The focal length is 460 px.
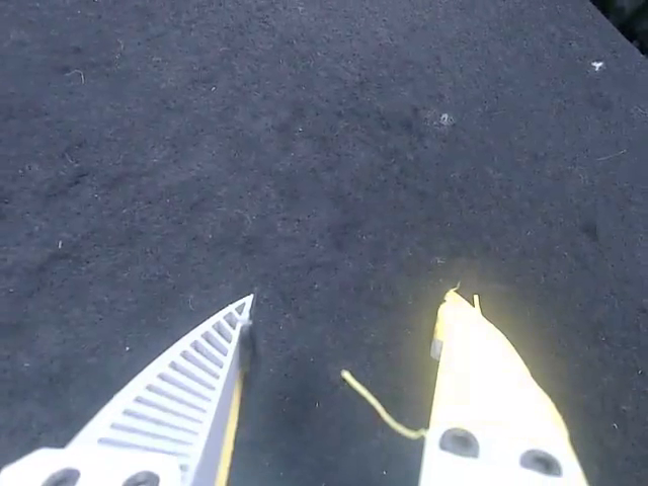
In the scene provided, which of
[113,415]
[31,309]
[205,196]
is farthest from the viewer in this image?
[205,196]

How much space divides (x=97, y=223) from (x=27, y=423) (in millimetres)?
72

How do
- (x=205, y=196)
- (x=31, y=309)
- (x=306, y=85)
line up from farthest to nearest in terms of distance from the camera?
(x=306, y=85) → (x=205, y=196) → (x=31, y=309)

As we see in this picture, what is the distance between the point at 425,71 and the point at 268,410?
0.669 feet

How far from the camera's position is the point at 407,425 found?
179mm

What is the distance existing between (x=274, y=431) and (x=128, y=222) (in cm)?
9.7

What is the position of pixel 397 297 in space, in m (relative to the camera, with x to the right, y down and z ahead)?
(0.037, 0.026, 0.201)

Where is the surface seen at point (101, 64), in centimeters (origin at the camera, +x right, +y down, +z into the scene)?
(-9.5, -7.8, 20.9)

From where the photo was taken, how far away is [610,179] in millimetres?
272

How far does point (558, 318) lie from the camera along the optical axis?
21.9 centimetres

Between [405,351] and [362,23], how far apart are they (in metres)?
0.189

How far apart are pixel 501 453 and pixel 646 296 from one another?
21.6cm

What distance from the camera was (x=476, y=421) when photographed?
8.4 centimetres

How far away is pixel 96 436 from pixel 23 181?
0.132 m

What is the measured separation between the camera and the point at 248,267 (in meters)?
0.187

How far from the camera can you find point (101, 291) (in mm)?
168

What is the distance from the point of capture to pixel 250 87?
227 millimetres

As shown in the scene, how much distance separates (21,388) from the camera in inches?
5.88

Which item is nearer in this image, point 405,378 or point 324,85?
point 405,378

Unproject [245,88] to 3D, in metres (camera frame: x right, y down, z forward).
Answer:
(-0.033, -0.073, 0.225)

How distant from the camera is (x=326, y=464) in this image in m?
0.165

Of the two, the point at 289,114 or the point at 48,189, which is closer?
the point at 48,189

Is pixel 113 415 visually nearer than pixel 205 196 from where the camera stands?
Yes
